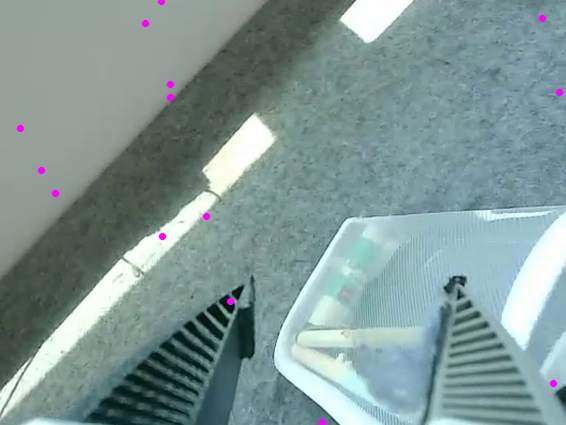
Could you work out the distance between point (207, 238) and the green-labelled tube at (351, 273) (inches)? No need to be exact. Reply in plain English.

Measured in 3D, the distance from point (207, 238) to the green-labelled tube at (351, 273) is 6 inches.

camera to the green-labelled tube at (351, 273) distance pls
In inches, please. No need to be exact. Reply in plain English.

The z-distance from the camera to the green-labelled tube at (351, 273) is 14 inches.

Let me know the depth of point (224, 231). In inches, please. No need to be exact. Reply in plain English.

Point (224, 231) lies at roughly 17 inches from the camera.

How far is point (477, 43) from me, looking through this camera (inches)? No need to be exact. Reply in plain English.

The distance between the lens and point (477, 43) is 17 inches.

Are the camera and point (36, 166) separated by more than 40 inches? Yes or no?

no

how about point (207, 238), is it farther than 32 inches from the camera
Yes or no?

no

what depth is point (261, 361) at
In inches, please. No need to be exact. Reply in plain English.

Point (261, 361) appears at a camera distance of 14 inches.

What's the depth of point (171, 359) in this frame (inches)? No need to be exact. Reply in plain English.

Point (171, 359) is at a depth of 4 inches.

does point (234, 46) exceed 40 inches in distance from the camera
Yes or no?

no

